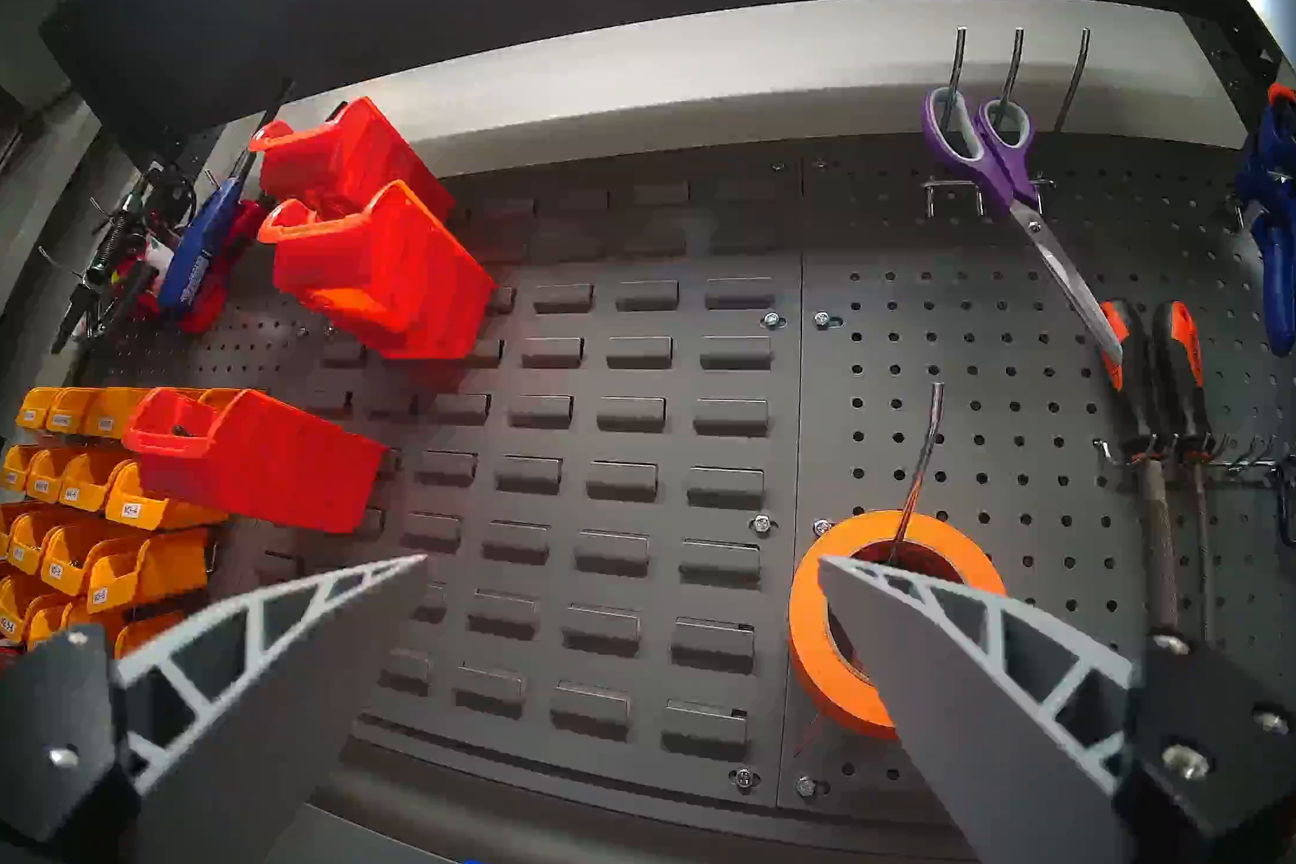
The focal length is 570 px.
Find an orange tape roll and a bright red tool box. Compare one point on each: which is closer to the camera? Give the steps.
Orange tape roll: pixel (934, 546), depth ~ 29.7 cm
Bright red tool box: pixel (250, 453), depth ~ 34.1 cm
Depths: 29.7 < 34.1
Closer: orange tape roll
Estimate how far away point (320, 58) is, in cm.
64.5
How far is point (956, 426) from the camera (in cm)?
35.7
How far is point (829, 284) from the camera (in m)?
0.418
